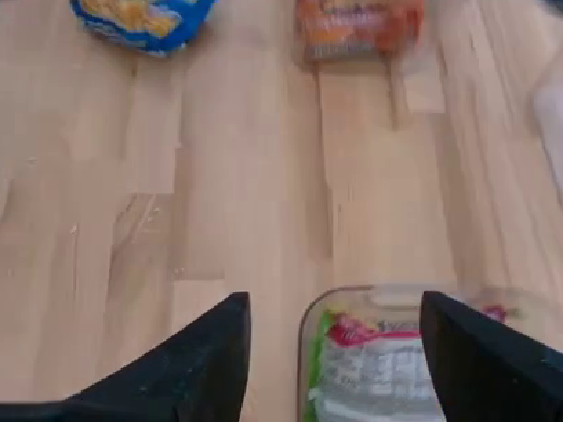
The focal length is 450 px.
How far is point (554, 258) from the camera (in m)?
0.426
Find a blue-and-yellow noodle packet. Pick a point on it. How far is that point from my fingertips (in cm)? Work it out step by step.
Where the fingertips would meet: pixel (343, 308), depth ≈ 10.9 cm
Blue-and-yellow noodle packet: pixel (146, 14), depth ≈ 43.1 cm
Ahead = object depth - fingertip depth = 43.1 - 10.9 = 32.2 cm
Right of the fingertips ≈ -15.9 cm
Down from the fingertips ≈ -23.0 cm
Straight-line distance = √(ahead² + right² + down²) = √(32.2² + (-15.9)² + (-23.0)²) = 42.6 cm
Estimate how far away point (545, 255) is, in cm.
42.6
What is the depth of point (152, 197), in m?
0.398
